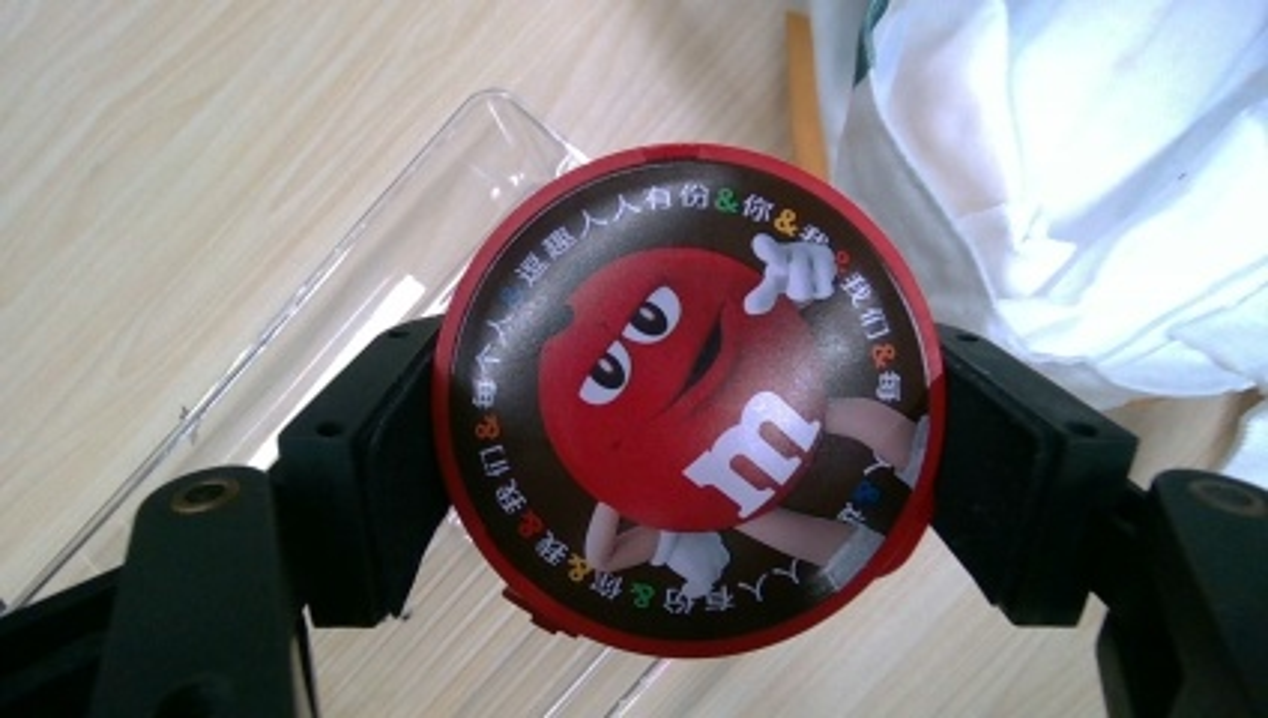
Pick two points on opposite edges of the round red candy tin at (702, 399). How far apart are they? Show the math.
Actual size ≈ 6.4 cm
Endpoints: (435, 399), (940, 399)
Size in pixels = 940 - 435 = 505 px
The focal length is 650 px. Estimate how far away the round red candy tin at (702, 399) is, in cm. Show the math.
Distance = focal length · actual size / size in pixels = 650 · 6.4 / 505 = 8.2 cm
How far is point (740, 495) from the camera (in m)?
0.081
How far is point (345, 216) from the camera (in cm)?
28.2
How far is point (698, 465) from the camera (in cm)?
8.1
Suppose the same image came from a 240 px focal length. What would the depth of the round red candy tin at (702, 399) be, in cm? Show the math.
Distance = focal length · actual size / size in pixels = 240 · 6.4 / 505 = 3.0 cm
